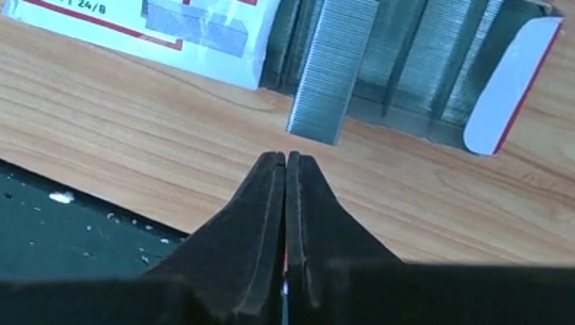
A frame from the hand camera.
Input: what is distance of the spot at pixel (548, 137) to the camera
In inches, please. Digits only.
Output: 6.2
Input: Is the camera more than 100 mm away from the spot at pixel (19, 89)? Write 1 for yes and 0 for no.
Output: 1
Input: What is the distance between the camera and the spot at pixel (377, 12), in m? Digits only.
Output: 0.140
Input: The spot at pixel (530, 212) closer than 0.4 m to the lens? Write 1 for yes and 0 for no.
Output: 1
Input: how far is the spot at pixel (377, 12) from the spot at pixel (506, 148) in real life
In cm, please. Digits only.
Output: 5.2
